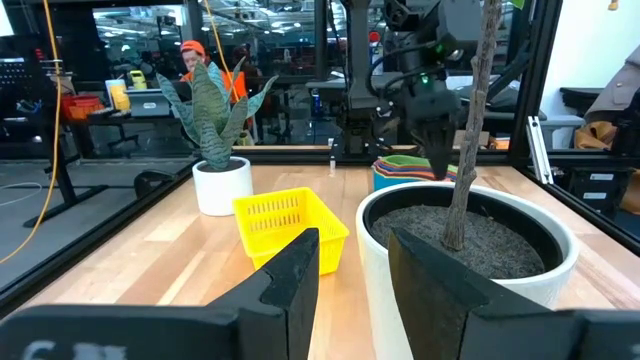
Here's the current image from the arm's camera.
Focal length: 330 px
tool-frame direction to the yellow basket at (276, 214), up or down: down
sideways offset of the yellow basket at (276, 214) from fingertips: left: 8 centimeters
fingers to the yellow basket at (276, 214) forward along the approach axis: 33 centimeters
